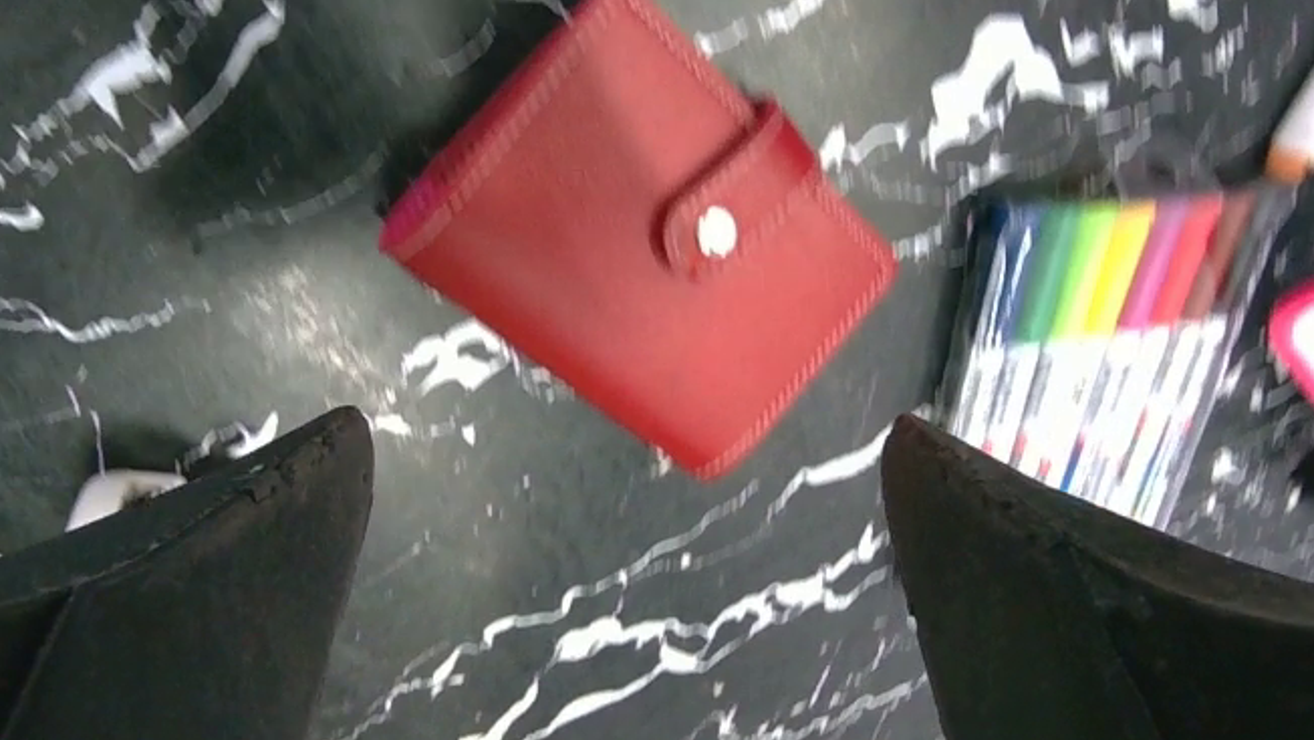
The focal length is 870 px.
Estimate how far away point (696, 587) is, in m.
0.268
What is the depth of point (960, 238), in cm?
24.2
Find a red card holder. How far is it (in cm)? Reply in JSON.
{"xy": [625, 218], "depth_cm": 18.6}
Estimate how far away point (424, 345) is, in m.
0.207
